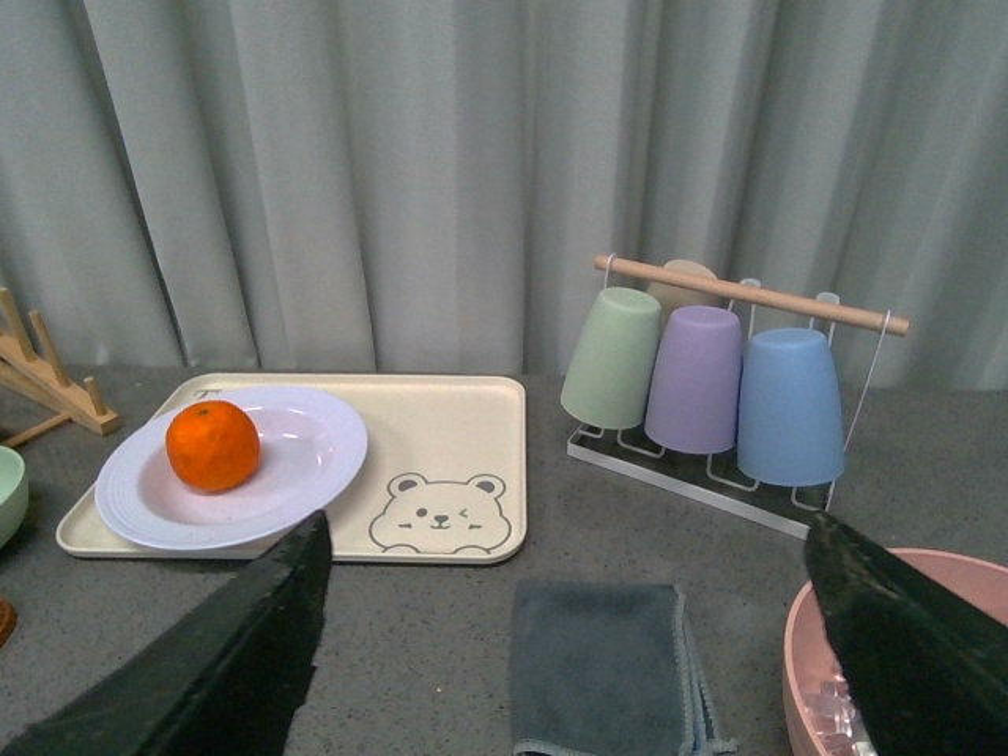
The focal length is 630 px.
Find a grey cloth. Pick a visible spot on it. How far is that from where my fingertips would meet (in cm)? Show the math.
Where the fingertips would meet: pixel (554, 527), depth ≈ 10.0 cm
Grey cloth: pixel (605, 668), depth ≈ 39.9 cm
Forward = object depth - fingertip depth = 39.9 - 10.0 = 29.9 cm
Right of the fingertips ≈ 5.6 cm
Down from the fingertips ≈ 15.8 cm
Distance = sqrt(forward^2 + right^2 + down^2) = sqrt(29.9^2 + 5.6^2 + 15.8^2) = 34.3 cm
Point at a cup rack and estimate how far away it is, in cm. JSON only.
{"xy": [687, 489], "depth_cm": 55.6}
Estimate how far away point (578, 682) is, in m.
0.39
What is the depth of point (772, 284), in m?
0.70
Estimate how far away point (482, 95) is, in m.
0.59
